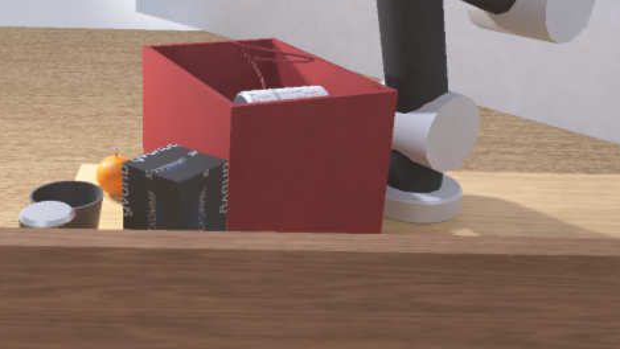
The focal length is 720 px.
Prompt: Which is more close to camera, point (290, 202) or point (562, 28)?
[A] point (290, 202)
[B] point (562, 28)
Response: [A]

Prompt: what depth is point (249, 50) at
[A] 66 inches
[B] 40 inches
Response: [B]

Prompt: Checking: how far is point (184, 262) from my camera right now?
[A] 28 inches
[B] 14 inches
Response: [B]

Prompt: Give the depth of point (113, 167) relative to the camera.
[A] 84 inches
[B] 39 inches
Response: [B]

